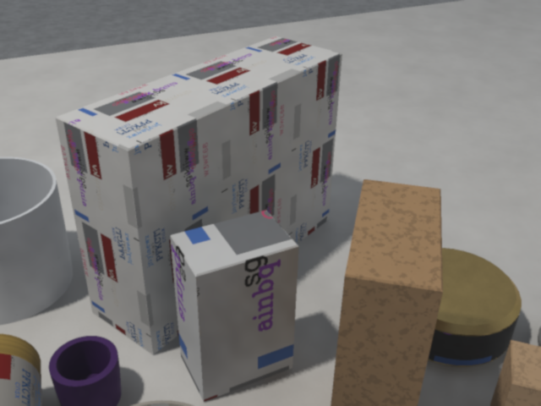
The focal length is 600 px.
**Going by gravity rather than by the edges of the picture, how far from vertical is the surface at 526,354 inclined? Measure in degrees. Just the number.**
90

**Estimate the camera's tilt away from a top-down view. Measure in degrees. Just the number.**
57

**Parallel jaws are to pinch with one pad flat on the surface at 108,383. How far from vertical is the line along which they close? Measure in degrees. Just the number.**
88

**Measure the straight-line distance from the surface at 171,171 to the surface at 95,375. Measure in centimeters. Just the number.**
11.8

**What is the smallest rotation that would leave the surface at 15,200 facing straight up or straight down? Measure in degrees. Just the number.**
89

